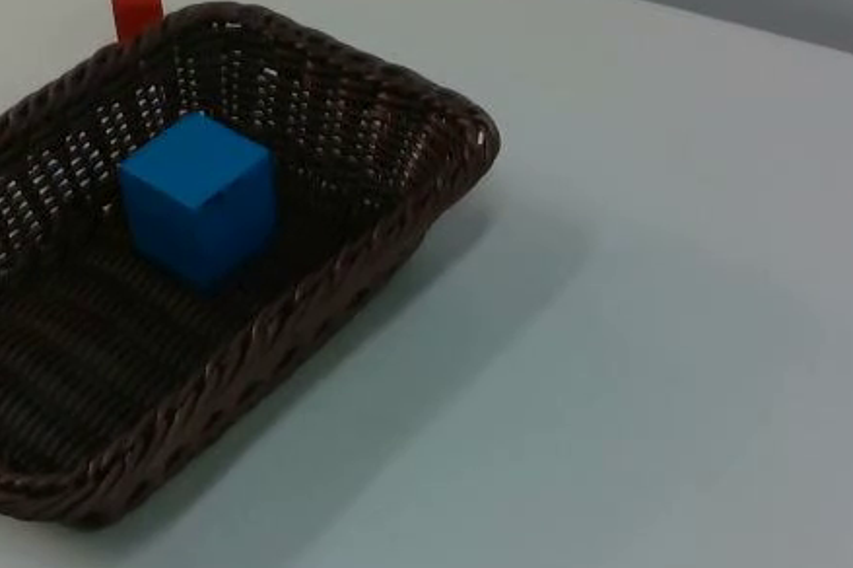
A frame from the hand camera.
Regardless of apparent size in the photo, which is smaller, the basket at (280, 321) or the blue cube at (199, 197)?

The blue cube.

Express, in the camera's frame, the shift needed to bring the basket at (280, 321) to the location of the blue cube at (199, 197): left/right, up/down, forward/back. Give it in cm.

3.4 centimeters to the left, 5.8 centimeters up, 4.6 centimeters forward.

